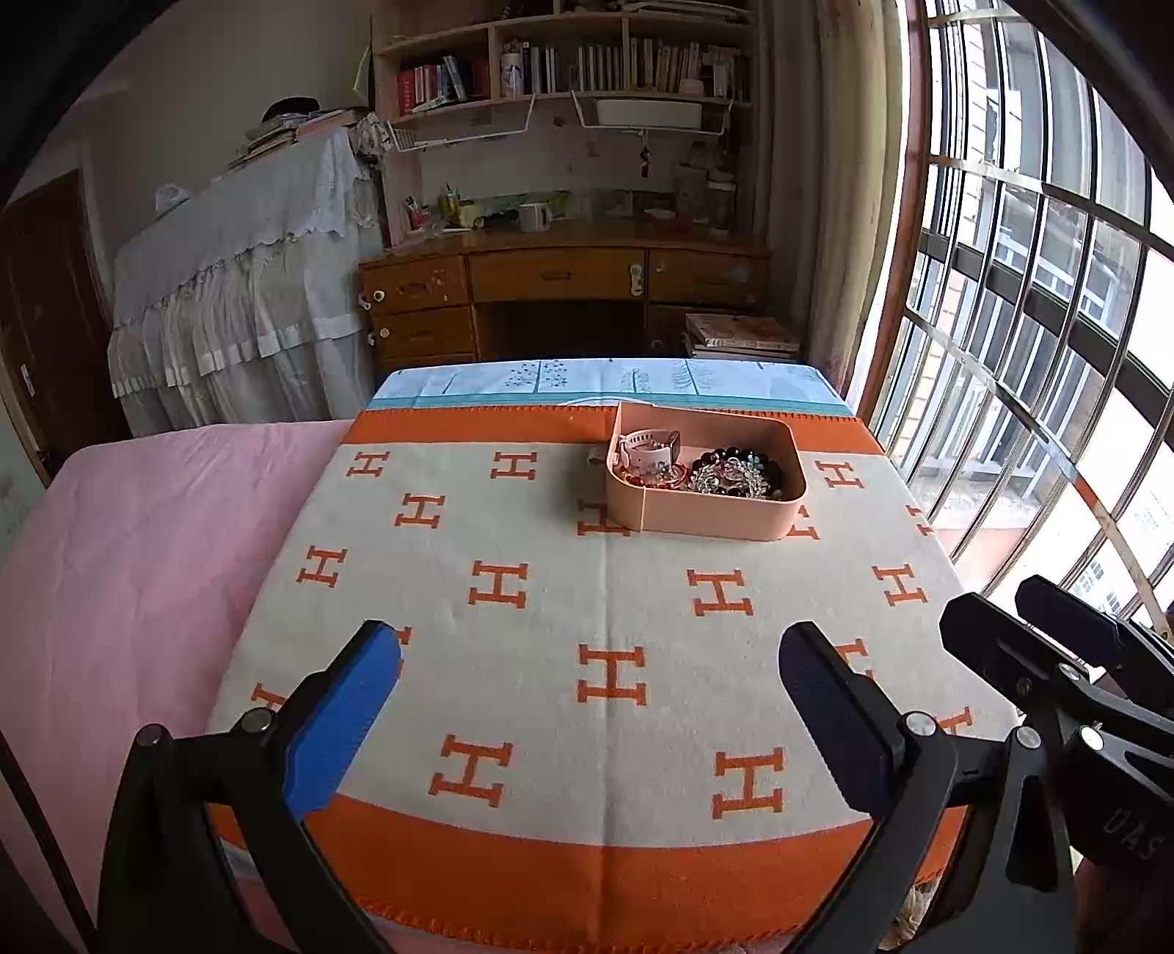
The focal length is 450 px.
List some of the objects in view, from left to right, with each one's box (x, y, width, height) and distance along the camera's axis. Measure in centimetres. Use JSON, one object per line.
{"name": "white and orange blanket", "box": [210, 401, 804, 551], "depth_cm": 25.7}
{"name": "wooden desk", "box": [361, 222, 407, 151], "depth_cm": 114.4}
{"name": "white mug", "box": [518, 203, 35, 30], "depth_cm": 111.8}
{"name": "pink storage box", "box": [606, 403, 200, 138], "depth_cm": 36.9}
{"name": "pink watch", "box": [617, 429, 63, 45], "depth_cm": 40.9}
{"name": "book stack", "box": [685, 313, 115, 50], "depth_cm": 94.4}

